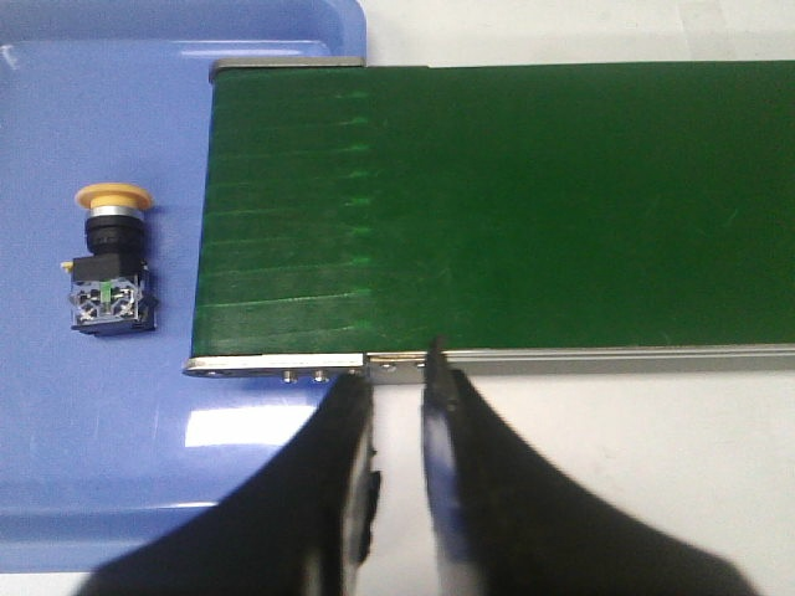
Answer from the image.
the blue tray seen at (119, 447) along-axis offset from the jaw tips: 0.167 m
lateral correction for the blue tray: left
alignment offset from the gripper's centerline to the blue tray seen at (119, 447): left 0.139 m and down 0.121 m
